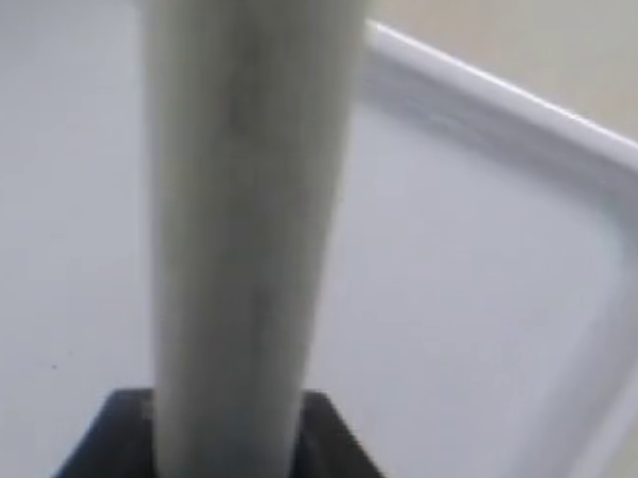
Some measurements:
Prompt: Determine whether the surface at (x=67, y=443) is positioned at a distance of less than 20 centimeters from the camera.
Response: no

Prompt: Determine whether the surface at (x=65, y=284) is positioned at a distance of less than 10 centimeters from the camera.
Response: no

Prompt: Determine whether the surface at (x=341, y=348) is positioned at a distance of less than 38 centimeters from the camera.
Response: yes

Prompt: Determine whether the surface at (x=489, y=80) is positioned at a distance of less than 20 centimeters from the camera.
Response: no

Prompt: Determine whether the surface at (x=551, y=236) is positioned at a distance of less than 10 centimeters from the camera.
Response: no

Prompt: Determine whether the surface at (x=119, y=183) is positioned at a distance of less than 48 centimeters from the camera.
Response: yes

